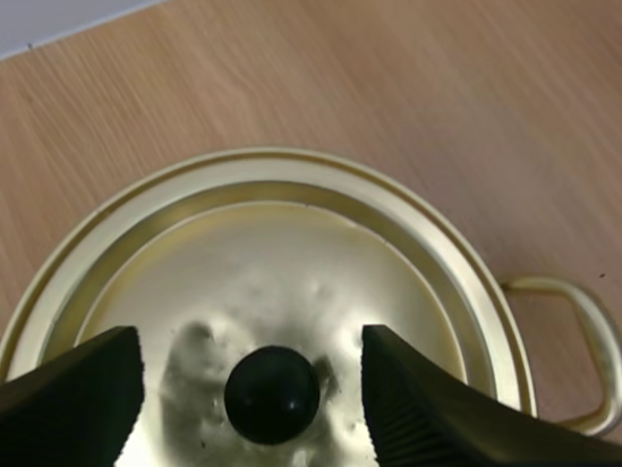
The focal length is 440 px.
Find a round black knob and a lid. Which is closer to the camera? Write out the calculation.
Round black knob: pixel (271, 389), depth: about 11.5 cm
Lid: pixel (230, 255), depth: about 15.6 cm
Compare the depths: 11.5 < 15.6
Closer: round black knob
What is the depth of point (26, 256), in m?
0.223
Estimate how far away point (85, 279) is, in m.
0.147
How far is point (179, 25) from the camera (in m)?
0.270
